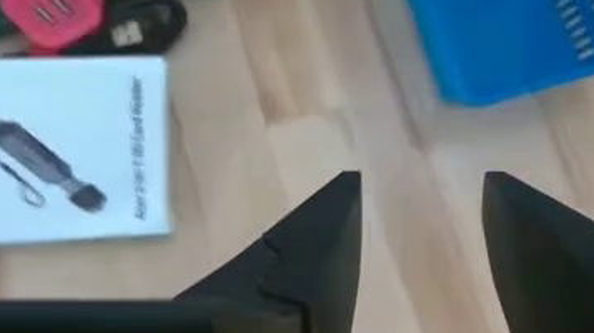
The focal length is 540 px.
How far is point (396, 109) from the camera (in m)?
0.310
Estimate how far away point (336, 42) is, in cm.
31.6
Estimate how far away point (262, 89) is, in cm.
30.1
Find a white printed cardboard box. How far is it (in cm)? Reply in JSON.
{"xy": [25, 137], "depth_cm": 24.3}
